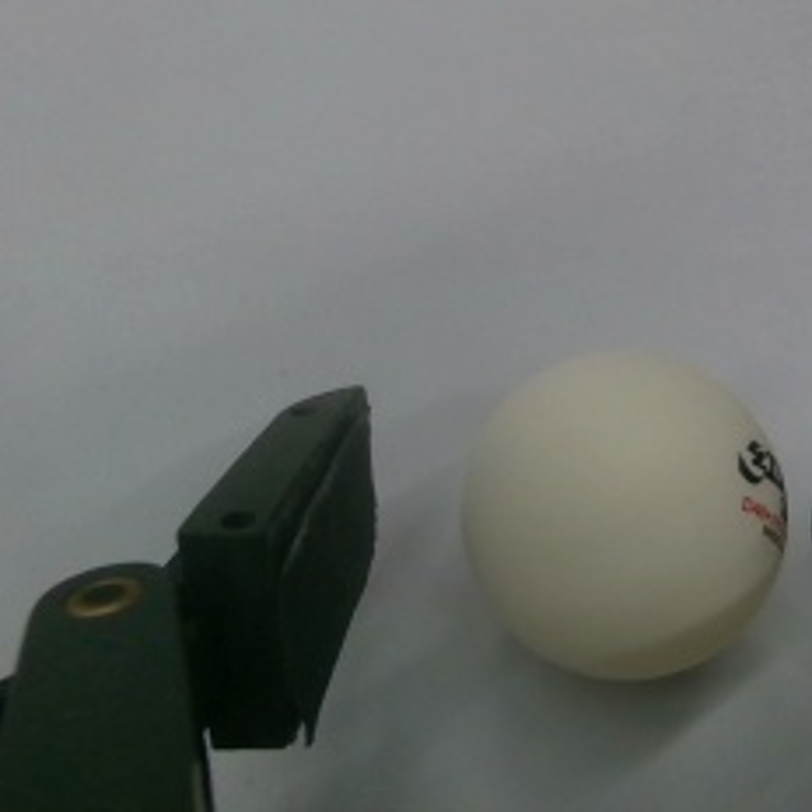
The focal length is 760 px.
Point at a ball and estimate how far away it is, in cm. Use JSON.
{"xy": [628, 512], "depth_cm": 7.9}
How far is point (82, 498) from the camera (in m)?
0.114
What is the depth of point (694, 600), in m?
0.082
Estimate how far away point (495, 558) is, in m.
0.087
